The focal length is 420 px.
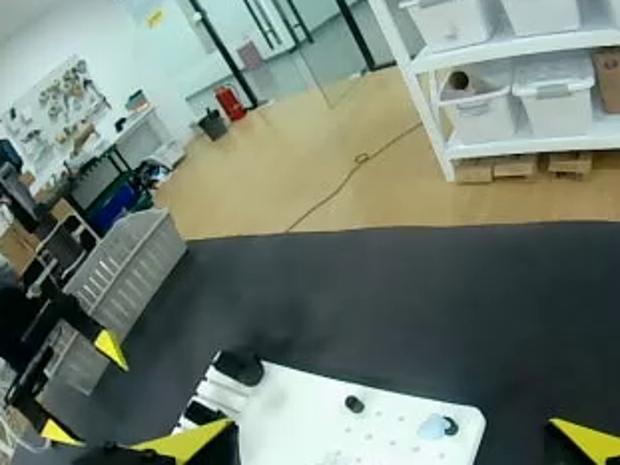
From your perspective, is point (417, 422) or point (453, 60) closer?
point (417, 422)

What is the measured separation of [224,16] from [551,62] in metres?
3.399

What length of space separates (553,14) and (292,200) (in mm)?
1662

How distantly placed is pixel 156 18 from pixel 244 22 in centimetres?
113.1

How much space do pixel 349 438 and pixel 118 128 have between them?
14.970 feet

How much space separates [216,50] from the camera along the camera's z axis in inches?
162.41

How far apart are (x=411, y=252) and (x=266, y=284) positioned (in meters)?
0.189

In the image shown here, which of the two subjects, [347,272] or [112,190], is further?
[112,190]

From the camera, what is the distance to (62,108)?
366.2 cm

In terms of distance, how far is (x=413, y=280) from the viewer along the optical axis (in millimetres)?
386

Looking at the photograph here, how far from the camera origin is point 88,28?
376.6 centimetres

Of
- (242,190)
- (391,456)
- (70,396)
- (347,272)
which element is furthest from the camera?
(242,190)

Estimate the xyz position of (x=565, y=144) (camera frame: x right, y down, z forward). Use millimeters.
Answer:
(920, -354, 1337)

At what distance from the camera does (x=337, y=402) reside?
322 mm

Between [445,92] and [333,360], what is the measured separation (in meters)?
1.396

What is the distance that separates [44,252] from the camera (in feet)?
7.094

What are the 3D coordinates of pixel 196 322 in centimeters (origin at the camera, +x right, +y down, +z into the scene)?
(-15.4, 11.4, 54.1)

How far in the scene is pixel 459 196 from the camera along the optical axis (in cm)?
166.6

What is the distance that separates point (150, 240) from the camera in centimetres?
67.1

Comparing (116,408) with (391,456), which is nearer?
(391,456)

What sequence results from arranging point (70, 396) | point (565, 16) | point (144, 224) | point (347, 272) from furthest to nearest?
point (565, 16)
point (144, 224)
point (70, 396)
point (347, 272)

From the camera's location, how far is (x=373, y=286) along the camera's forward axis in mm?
410

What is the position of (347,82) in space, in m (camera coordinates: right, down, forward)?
(0.286, -1.328, 3.581)
